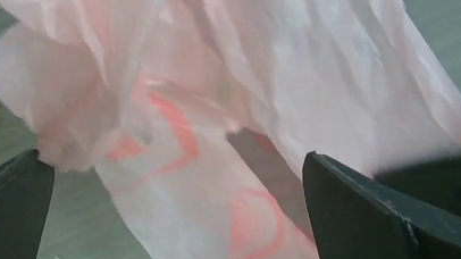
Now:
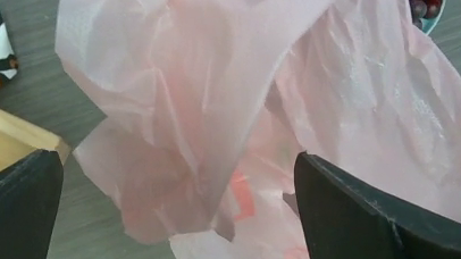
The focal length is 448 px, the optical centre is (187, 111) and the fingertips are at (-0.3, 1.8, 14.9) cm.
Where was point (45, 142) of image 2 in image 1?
out of view
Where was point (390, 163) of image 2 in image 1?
[326, 92]
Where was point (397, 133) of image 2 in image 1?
[334, 58]
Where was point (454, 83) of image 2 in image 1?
[394, 5]
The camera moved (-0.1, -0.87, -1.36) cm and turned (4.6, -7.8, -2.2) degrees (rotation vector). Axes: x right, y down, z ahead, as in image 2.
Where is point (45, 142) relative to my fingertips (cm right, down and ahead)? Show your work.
Same point in image 1: out of view, so can't triangulate
Depth ~ 35.1 cm
Right of the camera = (x - centre x) * depth / focal length = (45 - 187) * 35.1 / 448 = -11.1 cm
Down from the camera = (y - centre y) * depth / focal length = (142 - 111) * 35.1 / 448 = 2.4 cm
From the fingertips = (right, down, depth) - fingertips = (-11.1, 2.4, 35.1) - (-0.3, 1.8, 14.9) = (-10.8, 0.6, 20.2) cm
Would closing now pinch that exact spot? no
